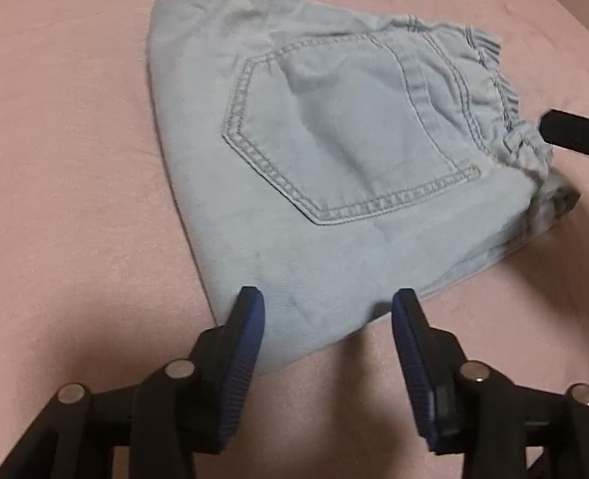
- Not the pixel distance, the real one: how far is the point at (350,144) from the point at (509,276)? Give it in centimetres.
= 11.2
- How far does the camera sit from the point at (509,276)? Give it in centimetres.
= 17.8
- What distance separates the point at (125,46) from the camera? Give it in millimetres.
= 188
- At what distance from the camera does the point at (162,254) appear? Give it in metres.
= 0.142
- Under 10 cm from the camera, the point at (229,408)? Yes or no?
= yes
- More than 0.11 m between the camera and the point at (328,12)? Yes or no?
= yes
